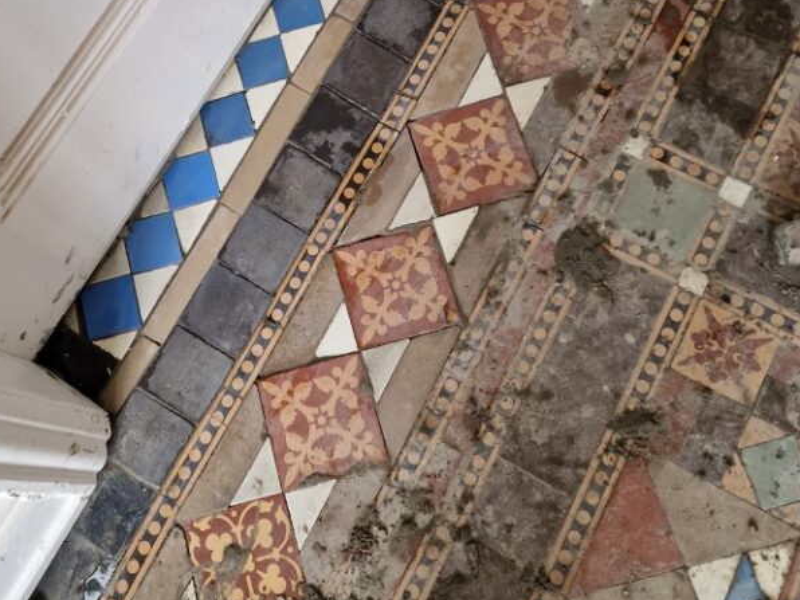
Input: Under 50 cm from the camera, the red triangular tile near (628, 537)?
Output: no
Input: Let me check the distance from the spot at pixel (278, 18) to the red triangular tile near (628, 537). In centimetres, please. Leave out the unit.
Output: 59.2
Input: What's the camera's distance to the spot at pixel (112, 420)? In centimetres, please. Leave out the unit.
Output: 104.3
Input: depth from camera for the spot at pixel (278, 18)
In centimetres, please. Leave out the unit.
Output: 113.5
Input: distance camera the spot at pixel (526, 164)
In centimetres, please. Leave out the unit.
Output: 105.9
Input: What is the true 3D distance from the spot at pixel (112, 420) to the spot at pixel (526, 164)? In centimetres, please. Leave out the unit.
Output: 46.7
Input: Could you estimate how far the spot at pixel (373, 532) is from the camera? In centimetres, please. Leave out the unit.
Output: 98.7
